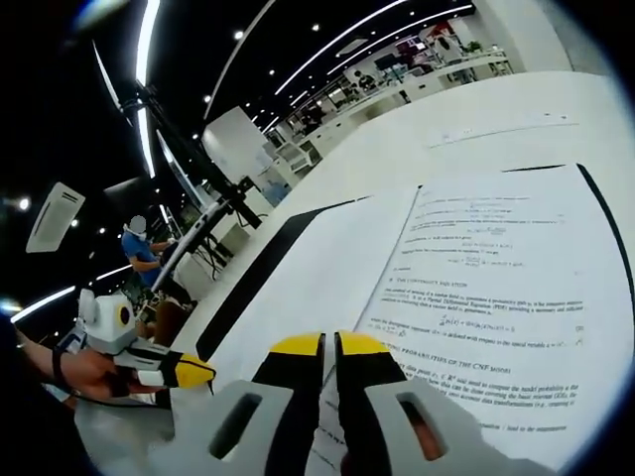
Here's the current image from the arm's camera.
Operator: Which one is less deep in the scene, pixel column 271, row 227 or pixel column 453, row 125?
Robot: pixel column 453, row 125
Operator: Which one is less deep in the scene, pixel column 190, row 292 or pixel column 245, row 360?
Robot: pixel column 245, row 360
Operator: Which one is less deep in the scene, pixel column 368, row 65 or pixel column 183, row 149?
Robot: pixel column 183, row 149
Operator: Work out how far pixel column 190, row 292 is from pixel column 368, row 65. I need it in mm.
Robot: 6042 millimeters
